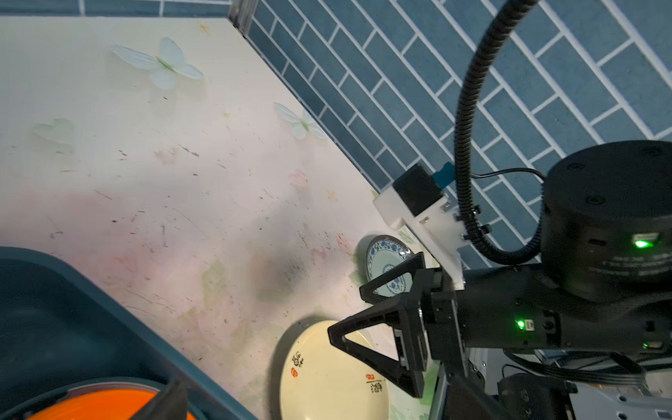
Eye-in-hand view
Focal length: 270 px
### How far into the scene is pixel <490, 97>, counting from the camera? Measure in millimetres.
487

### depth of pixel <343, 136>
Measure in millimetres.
640

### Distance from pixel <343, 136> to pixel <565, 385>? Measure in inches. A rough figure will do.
21

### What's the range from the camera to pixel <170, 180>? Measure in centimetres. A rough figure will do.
32

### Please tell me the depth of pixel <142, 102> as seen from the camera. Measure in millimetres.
351

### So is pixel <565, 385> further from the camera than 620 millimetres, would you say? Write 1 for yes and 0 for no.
0

